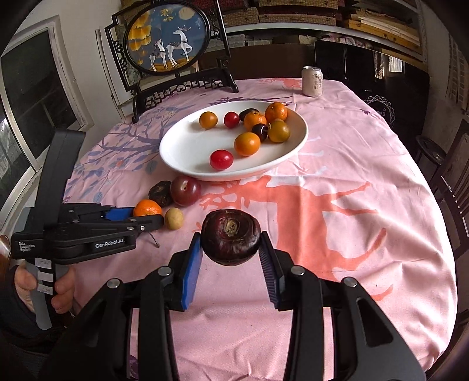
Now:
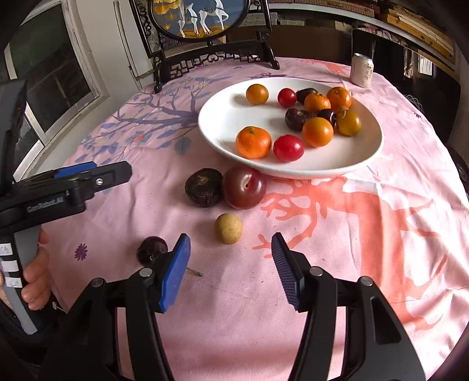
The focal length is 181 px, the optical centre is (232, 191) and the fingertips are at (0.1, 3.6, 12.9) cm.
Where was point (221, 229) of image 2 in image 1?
[167, 219]
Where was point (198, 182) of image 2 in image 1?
[156, 190]
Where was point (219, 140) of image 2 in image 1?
[174, 160]
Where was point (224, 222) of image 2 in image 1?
[169, 214]
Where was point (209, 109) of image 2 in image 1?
[169, 137]
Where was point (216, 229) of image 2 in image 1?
[165, 220]
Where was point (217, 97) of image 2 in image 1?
[176, 126]
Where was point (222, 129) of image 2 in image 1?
[178, 152]
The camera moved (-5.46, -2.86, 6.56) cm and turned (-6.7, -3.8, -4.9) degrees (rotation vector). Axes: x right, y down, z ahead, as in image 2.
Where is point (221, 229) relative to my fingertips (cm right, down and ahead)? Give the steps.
Match in image 1: (167, 219)
Lens distortion: too large to triangulate
Depth by eye ≈ 14.1 cm
Right of the camera = (x − centre x) × depth ÷ focal length = (221 − 232) × 14.1 ÷ 181 = -0.9 cm
Down from the camera = (y − centre y) × depth ÷ focal length = (229 − 191) × 14.1 ÷ 181 = 3.0 cm
From the fingertips = (right, down, depth) − fingertips = (-0.9, 3.0, 14.1) − (0.1, 3.6, 12.9) = (-1.0, -0.6, 1.2) cm
Between the fingers? maybe
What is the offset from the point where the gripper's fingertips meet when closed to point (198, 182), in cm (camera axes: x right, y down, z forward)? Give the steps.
Match in image 1: (156, 190)
Lens distortion: too large to triangulate
Depth by eye ≈ 17.5 cm
Right of the camera = (x − centre x) × depth ÷ focal length = (198 − 232) × 17.5 ÷ 181 = -3.3 cm
Down from the camera = (y − centre y) × depth ÷ focal length = (182 − 191) × 17.5 ÷ 181 = -0.9 cm
From the fingertips = (right, down, depth) − fingertips = (-3.3, -0.9, 17.5) − (0.1, 3.6, 12.9) = (-3.4, -4.5, 4.6) cm
Between the fingers? no
